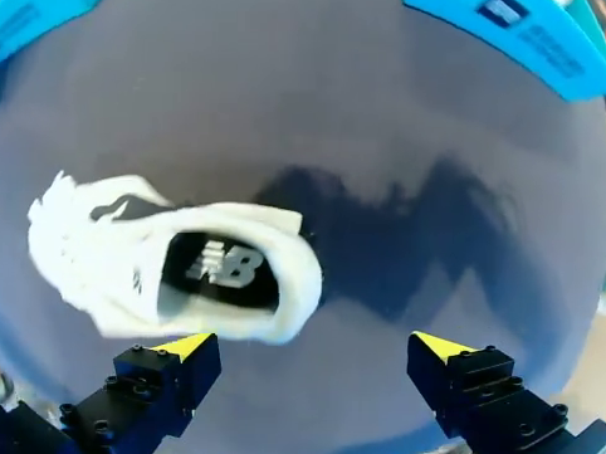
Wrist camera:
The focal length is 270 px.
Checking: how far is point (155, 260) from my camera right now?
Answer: 12.9 cm, roughly.
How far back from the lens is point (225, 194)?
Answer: Point (225, 194) sits about 22.4 cm away.
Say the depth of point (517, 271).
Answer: Maybe 26.4 cm.
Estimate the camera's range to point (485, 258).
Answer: Close to 25.6 cm.
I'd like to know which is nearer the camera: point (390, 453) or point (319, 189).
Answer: Point (319, 189) is nearer the lens.
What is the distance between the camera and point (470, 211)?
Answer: Close to 24.8 cm.
